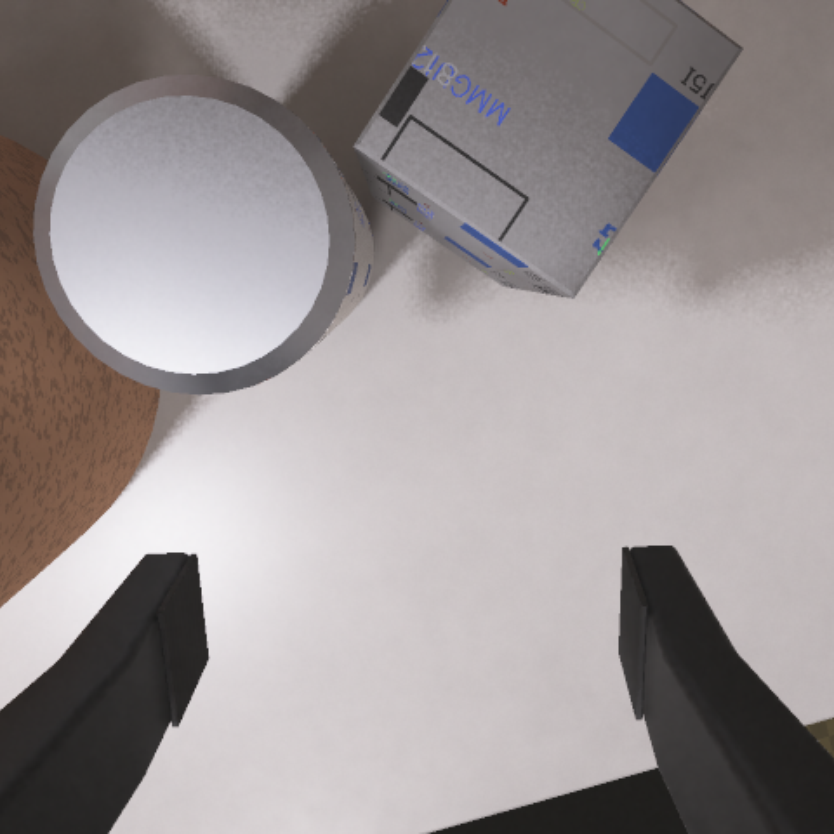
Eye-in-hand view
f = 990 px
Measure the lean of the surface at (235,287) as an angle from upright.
~90°.
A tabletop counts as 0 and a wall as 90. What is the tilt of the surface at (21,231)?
~90°.
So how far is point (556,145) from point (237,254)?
~2.3 inches.
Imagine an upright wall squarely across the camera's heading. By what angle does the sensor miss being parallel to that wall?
~81°.
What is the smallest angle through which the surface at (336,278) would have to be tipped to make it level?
~45°.
